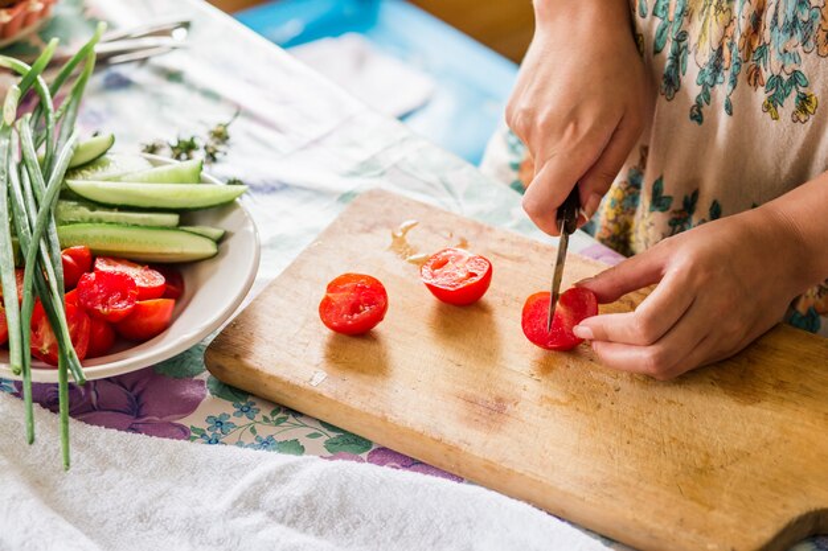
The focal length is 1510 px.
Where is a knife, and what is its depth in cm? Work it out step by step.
Pixel: (565, 229)
Edges: (546, 332), (576, 185)
Size in the image = sqrt((576 - 546)^2 + (332 - 185)^2) = 150 px
Physical size: about 9.8 cm
Distance from the camera = focal length * physical size / size in the image = 1510 * 9.8 / 150 = 98.7 cm
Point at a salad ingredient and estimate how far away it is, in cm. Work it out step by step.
Pixel: (156, 194)
Edges: (69, 188), (240, 196)
Size in the image = sqrt((240 - 69)^2 + (196 - 188)^2) = 171 px
Physical size: about 11.4 cm
Distance from the camera = focal length * physical size / size in the image = 1510 * 11.4 / 171 = 100.7 cm
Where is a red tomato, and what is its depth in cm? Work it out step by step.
Pixel: (561, 319)
Edges: (525, 334), (597, 299)
Size in the image = sqrt((597 - 525)^2 + (334 - 299)^2) = 80 px
Physical size: about 5.2 cm
Distance from the camera = focal length * physical size / size in the image = 1510 * 5.2 / 80 = 98.2 cm
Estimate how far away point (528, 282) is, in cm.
103.2
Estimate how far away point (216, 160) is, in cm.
115.9
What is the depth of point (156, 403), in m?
0.950
